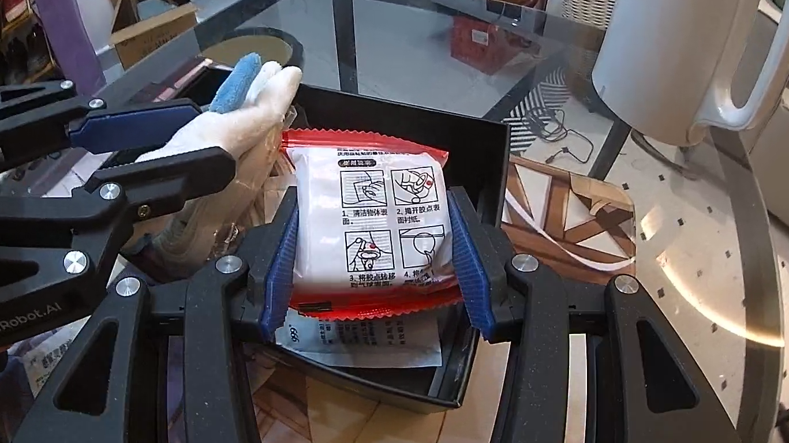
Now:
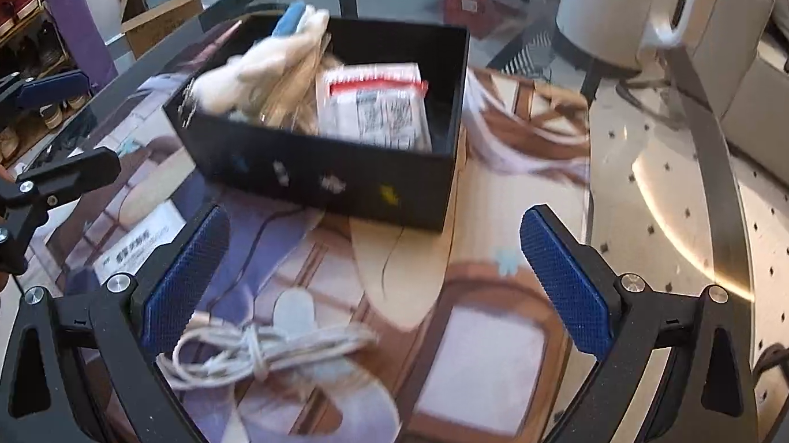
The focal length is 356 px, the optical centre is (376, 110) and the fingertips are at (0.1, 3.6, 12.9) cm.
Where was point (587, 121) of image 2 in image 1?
[632, 229]
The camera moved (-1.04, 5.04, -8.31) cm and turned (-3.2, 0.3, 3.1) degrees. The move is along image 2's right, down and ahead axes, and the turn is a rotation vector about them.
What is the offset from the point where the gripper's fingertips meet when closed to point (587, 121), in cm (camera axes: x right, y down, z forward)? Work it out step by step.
Same point in image 1: (632, 229)
Lens distortion: too large to triangulate
Estimated depth ≈ 26.0 cm
Right of the camera ≈ 17.8 cm
Down from the camera ≈ 0.9 cm
From the fingertips = (right, down, depth) - fingertips = (17.8, 0.9, 26.0) - (0.1, 3.6, 12.9) = (17.7, -2.7, 13.1) cm
Is that point where the fingertips would close? no
